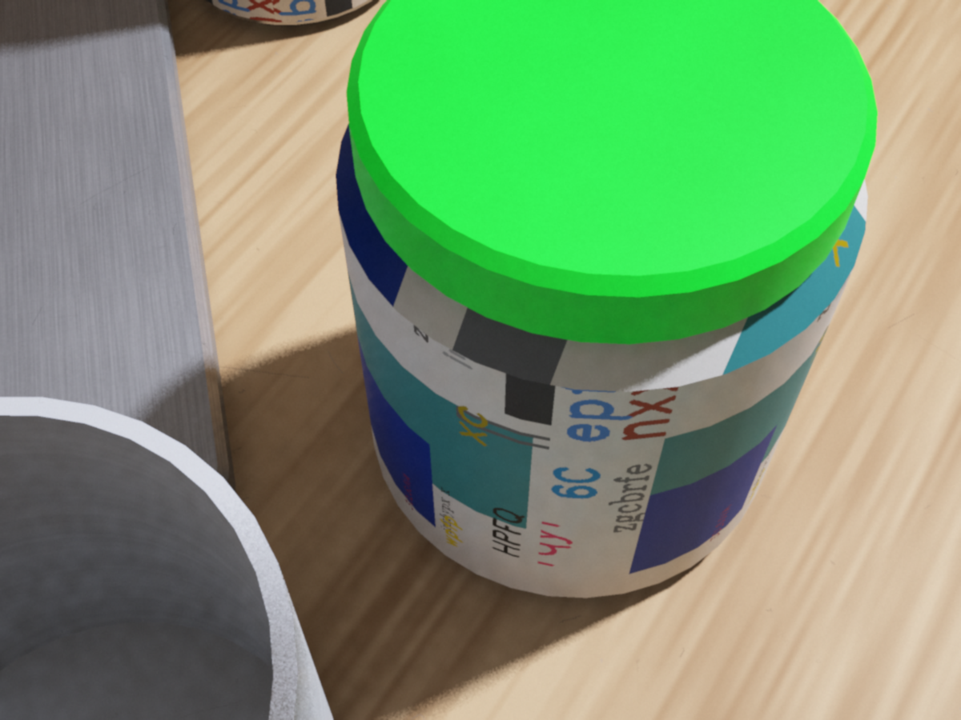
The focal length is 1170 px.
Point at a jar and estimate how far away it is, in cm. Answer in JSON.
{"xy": [595, 266], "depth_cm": 15.4}
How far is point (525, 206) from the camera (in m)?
0.160
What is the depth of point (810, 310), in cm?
17.3
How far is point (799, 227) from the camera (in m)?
0.158
